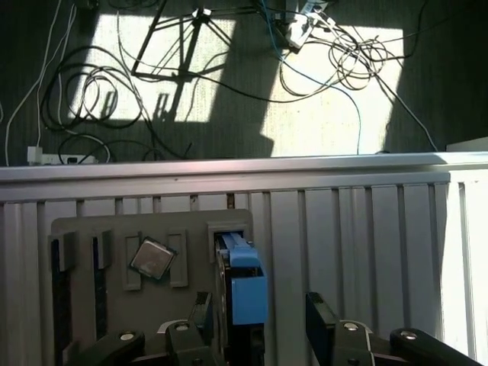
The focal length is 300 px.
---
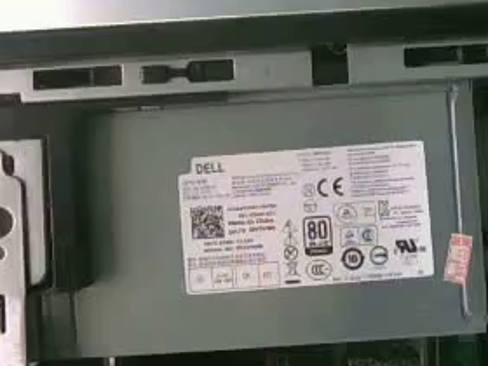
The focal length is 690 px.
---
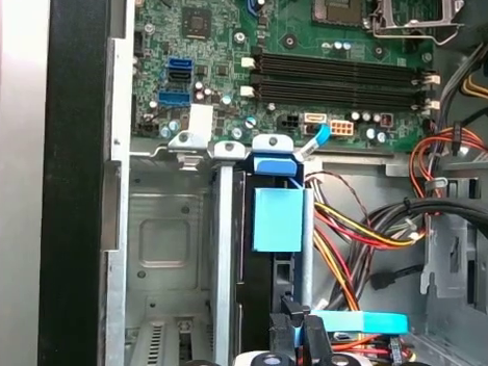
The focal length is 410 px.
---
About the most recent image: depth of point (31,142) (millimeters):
304
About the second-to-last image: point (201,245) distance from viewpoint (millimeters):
220
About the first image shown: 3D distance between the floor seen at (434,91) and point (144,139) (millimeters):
1201
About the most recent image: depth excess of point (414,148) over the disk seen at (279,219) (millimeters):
143
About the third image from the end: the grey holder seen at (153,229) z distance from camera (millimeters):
312
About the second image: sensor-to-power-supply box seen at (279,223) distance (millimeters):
217
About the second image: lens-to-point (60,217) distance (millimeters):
213
